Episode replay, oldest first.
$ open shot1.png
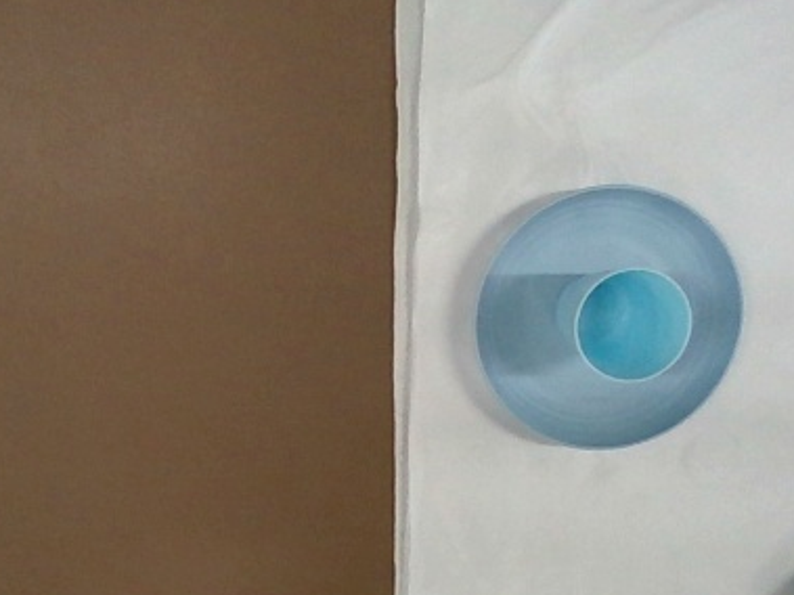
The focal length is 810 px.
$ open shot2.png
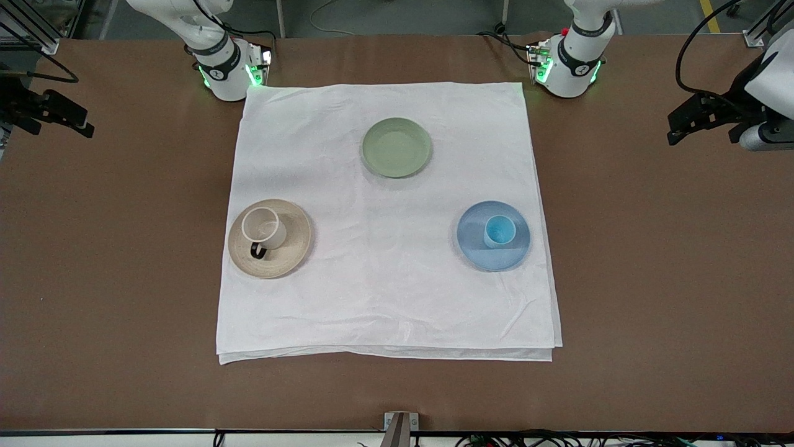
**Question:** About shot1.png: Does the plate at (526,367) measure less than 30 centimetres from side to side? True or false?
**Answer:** true

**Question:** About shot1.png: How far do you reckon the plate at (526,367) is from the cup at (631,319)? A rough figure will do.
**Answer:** It comes to 8 centimetres.

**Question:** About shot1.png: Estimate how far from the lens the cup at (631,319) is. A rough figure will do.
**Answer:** The camera is 59 centimetres from the cup at (631,319).

